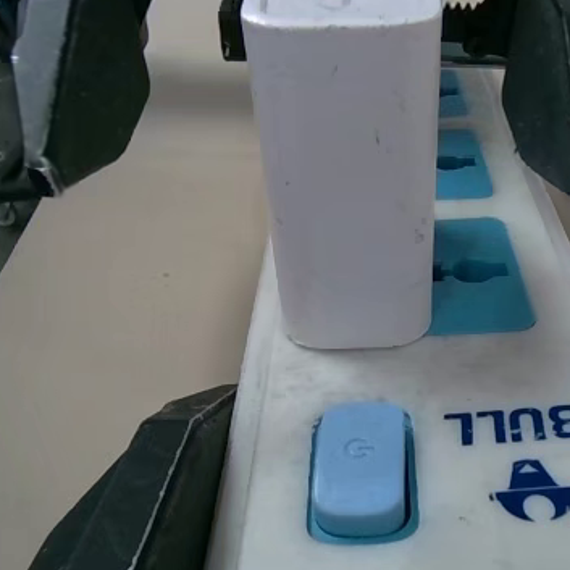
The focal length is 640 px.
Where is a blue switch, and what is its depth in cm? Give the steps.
Location: (359, 488)
Edges: (314, 469), (406, 469)
Apparent size = 406 - 314 = 92 px
True size ≈ 1.0 cm
Distance from the camera = focal length * true size / apparent size = 640 * 1.0 / 92 = 7.0 cm
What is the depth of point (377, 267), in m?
0.083
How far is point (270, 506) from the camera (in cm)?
7.2
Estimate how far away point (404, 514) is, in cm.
7.2
